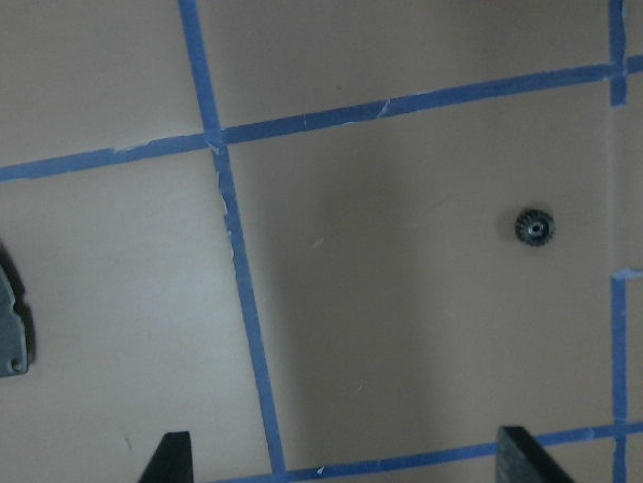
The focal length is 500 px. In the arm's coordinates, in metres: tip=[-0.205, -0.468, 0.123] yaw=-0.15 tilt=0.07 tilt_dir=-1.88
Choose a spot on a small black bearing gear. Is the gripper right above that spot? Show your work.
Small black bearing gear: at (533, 226)
Going straight down, the gripper lands at: (324, 301)
Error right in the picture ≈ 0.131 m
Error up in the picture ≈ 0.047 m
Picture right, in the arm's axes = (cos(yaw), sin(yaw)) = (cos(-0.15), sin(-0.15)) = (0.989, -0.149)
Picture up, in the arm's axes = (-sin(yaw), cos(yaw)) = (0.149, 0.989)
Move = error right × picture right + error up × picture up = 0.131 × (0.989, -0.149) + 0.047 × (0.149, 0.989) = (0.137, 0.027) m
Target = tip + move = (-0.205, -0.468) + (0.137, 0.027) = (-0.068, -0.441) m
Length of the move = √(0.137² + 0.027²) = 0.140 m
Lined up (within 0.02 m)? 0.140 ≥ 0.02, so no
